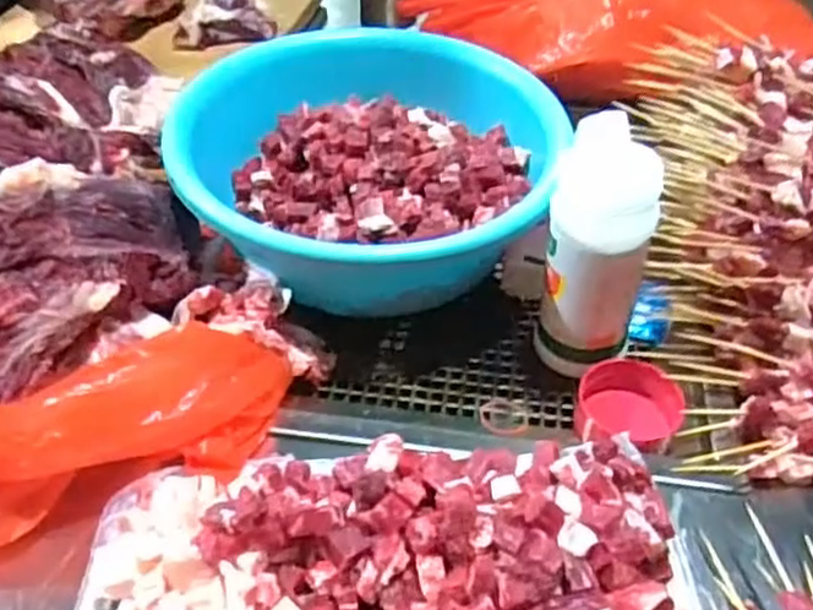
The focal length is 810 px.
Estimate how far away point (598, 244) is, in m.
0.484
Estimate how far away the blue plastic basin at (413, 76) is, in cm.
65.9
